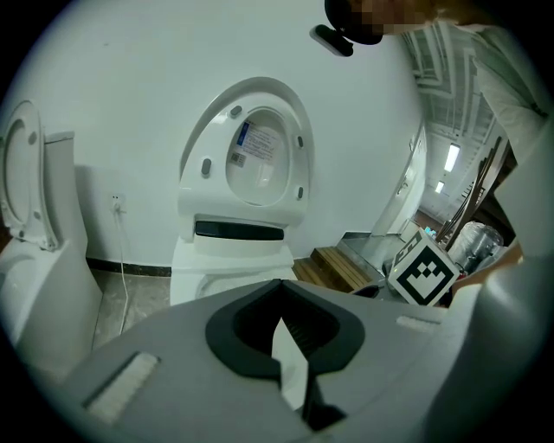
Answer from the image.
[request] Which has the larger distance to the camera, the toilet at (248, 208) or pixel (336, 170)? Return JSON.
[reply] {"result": "pixel (336, 170)"}
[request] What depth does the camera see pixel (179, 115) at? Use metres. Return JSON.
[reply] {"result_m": 0.302}
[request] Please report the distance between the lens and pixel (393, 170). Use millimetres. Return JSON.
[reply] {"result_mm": 1201}
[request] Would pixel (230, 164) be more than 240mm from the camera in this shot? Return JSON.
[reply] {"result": true}
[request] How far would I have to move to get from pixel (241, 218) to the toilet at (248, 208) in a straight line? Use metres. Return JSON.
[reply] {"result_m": 0.039}
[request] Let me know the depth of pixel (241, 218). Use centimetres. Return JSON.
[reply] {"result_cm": 36.6}
